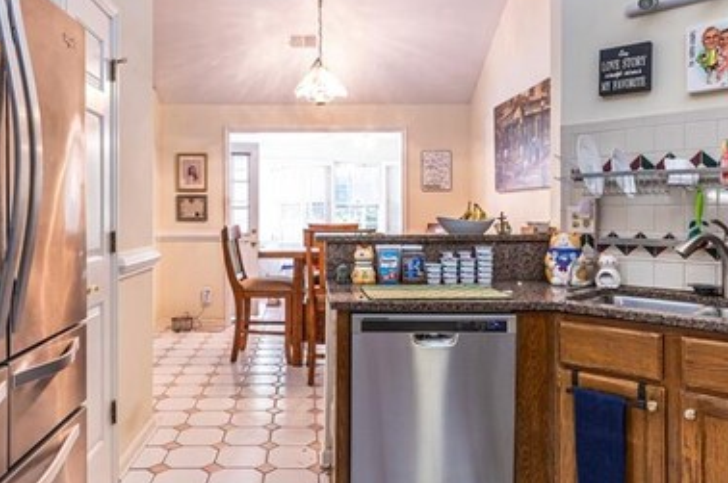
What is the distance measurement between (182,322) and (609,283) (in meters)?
4.01

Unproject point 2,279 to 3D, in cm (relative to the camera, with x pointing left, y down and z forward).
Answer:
(74, 8, 111)

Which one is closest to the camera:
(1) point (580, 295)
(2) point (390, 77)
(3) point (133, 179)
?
(1) point (580, 295)

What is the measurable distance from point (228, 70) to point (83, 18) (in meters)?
2.99

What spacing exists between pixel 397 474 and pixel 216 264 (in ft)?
12.3

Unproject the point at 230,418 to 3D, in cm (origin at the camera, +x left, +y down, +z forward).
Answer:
(76, 98, 315)

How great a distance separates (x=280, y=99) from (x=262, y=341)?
2336 millimetres

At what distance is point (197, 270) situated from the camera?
5386 millimetres

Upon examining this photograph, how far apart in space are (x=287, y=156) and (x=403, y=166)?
117 inches

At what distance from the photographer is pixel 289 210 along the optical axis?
27.1ft

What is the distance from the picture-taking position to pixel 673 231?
7.56 feet

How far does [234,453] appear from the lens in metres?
2.73

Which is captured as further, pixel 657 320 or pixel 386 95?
pixel 386 95

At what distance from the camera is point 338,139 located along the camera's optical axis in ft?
26.2

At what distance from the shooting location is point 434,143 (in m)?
5.71

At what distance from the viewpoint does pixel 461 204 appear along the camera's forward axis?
5774 millimetres

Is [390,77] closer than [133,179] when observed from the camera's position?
No

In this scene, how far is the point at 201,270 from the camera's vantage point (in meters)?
5.38

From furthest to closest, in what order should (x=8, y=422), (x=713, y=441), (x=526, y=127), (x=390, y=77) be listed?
(x=390, y=77)
(x=526, y=127)
(x=713, y=441)
(x=8, y=422)

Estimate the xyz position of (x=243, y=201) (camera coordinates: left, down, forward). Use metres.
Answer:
(1.27, -0.43, 5.75)

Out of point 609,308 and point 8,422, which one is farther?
point 609,308

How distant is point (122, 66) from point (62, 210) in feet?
4.35

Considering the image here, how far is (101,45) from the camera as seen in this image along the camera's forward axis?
2220 millimetres
